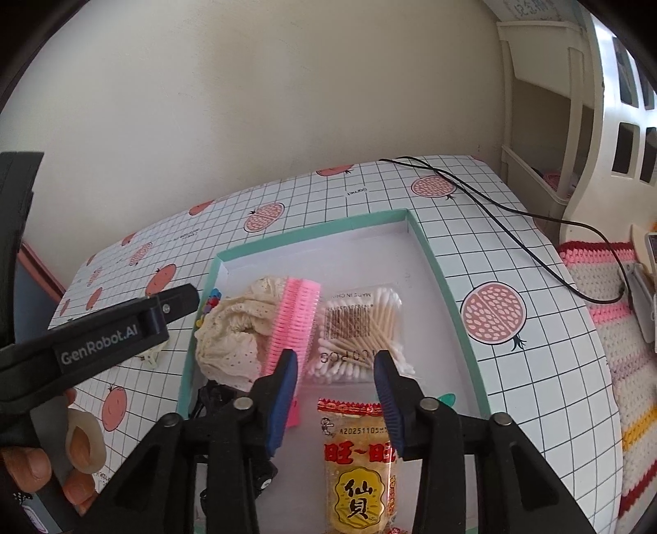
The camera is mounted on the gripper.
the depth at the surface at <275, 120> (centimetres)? The surface at <275, 120> sits about 38.2cm away.
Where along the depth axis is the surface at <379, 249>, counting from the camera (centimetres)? 25.2cm from the camera.
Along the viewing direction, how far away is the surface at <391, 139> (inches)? Maybe 15.9in.
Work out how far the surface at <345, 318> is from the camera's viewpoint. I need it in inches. Looks like 6.9in.
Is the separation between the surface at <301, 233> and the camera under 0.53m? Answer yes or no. yes
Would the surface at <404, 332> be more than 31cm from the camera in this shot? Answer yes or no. no
